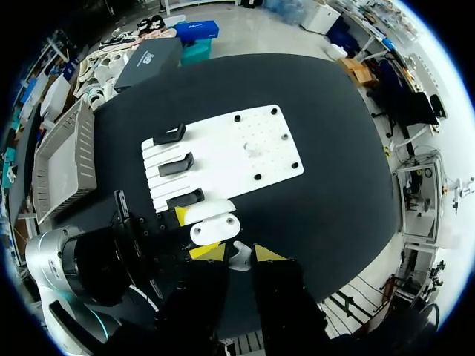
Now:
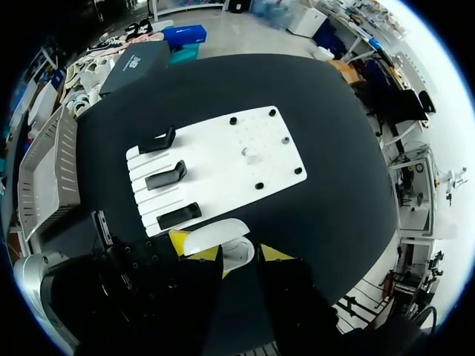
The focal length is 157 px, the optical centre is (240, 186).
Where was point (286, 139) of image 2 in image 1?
[285, 135]
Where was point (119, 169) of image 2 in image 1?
[135, 158]
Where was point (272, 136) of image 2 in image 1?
[272, 132]
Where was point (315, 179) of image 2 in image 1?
[311, 174]
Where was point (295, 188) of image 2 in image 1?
[291, 181]
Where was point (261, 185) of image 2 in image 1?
[259, 176]
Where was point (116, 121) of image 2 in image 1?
[132, 115]
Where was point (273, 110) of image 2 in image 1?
[275, 109]
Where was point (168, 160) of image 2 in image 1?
[179, 151]
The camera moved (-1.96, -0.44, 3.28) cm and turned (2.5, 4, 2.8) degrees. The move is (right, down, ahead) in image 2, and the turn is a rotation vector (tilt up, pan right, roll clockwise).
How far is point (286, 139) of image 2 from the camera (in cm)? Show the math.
In image 1: (285, 135)
Lens distortion: small
With the camera's turn undone = (285, 135) rotated by (-2.5, -4, -2.8) degrees = (271, 141)
Disparity in x = 271 - 286 = -15 px
Pixels from centre = 271 - 240 = 31 px
Depth = (focal length * move right - pixels from centre * move ahead) / disparity = (157 * (-1.96) - 31 * 3.28) / (-15) = (-307.72 - 101.68) / (-15) = -409.4 / (-15) = 27.3 cm
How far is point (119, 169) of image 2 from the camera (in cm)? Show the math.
In image 1: (135, 158)
Lens distortion: too large to triangulate
Depth: about 22.1 cm
